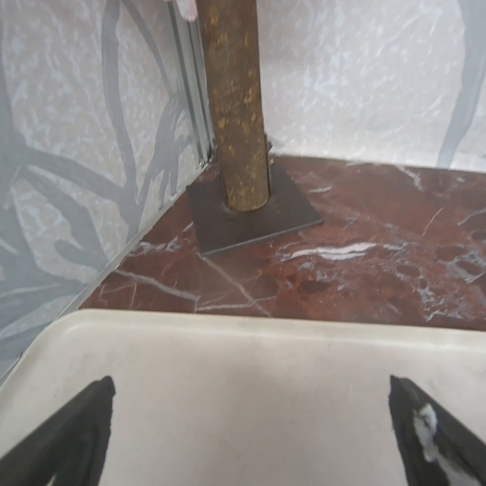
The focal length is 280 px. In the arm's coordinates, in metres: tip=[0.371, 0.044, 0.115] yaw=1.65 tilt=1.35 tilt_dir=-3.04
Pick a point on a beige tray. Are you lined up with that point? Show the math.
Beige tray: at (249, 400)
Where the gripper would land if lowered straight down: (264, 479)
Gap right in the picture ~ -0.009 m
Gap up in the picture ~ 0.040 m
Picture right, in the arm's axes = (cos(yaw), sin(yaw)) = (cos(1.65), sin(1.65)) = (-0.079, 0.997)
Picture up, in the arm's axes = (-sin(yaw), cos(yaw)) = (-0.997, -0.079)
Move = gap right * picture right + gap up * picture up = -0.009 * (-0.079, 0.997) + 0.040 * (-0.997, -0.079) = (-0.039, -0.012) m
Goal = tip + move = (0.371, 0.044) + (-0.039, -0.012) = (0.332, 0.032) m
Length of the move = sqrt((-0.039)**2 + (-0.012)**2) = 0.041 m
Lined up (within 0.02 m)? 0.041 >= 0.02, so no
